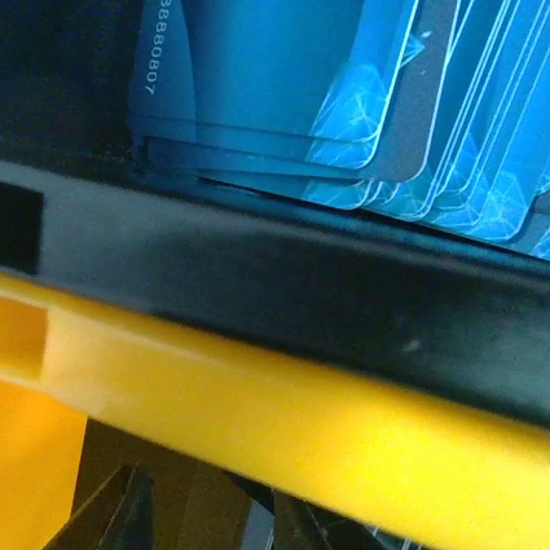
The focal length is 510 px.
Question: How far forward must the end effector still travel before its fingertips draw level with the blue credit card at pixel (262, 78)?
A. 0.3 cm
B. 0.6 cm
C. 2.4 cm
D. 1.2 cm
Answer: C

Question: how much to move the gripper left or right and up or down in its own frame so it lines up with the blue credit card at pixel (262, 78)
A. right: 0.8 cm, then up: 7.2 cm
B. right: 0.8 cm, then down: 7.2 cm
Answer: A

